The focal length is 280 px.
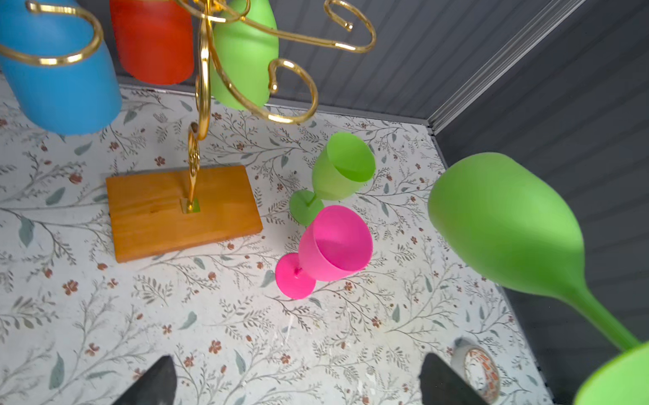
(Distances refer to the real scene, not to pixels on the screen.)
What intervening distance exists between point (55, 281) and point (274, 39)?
38.5 cm

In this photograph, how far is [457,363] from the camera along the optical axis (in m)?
0.538

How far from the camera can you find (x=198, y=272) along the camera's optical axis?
408mm

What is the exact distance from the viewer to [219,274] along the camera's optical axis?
421 mm

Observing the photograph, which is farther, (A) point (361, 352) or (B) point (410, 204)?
(B) point (410, 204)

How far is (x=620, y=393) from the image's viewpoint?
130 mm

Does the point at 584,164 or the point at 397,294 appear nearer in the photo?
the point at 397,294

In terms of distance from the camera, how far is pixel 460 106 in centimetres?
86.7

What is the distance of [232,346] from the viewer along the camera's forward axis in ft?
1.269

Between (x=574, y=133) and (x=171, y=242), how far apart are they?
81.7cm

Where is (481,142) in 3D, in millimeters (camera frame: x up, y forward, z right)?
(152, 825, 426)

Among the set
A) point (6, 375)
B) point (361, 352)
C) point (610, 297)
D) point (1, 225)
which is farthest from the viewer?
point (610, 297)

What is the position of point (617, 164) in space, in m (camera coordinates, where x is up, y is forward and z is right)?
(0.066, 0.601, 0.558)

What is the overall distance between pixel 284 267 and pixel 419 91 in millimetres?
601

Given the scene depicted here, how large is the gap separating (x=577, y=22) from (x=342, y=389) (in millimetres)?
827

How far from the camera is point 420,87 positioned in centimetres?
79.3

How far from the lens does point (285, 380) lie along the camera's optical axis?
40.0 cm

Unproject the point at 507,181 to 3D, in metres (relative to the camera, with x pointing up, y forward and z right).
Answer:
(0.014, 0.218, 0.130)

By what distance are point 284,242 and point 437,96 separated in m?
0.630

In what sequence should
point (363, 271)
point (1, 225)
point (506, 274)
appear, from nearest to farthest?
point (506, 274) < point (1, 225) < point (363, 271)

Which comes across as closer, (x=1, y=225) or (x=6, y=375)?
(x=6, y=375)

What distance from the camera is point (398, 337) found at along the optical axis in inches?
20.40

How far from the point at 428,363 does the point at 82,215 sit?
467 mm
